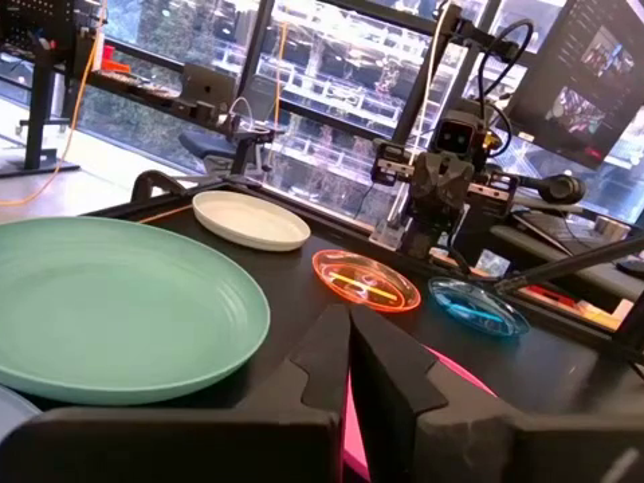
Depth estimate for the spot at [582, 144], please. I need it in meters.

About 1.081 meters

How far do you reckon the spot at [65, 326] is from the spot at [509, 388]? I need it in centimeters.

About 44.3 centimeters

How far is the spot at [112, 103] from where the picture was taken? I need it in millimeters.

About 3132 millimeters

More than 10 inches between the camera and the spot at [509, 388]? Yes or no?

Yes

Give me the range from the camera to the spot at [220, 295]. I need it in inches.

About 16.7 inches

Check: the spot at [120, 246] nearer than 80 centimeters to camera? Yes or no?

Yes

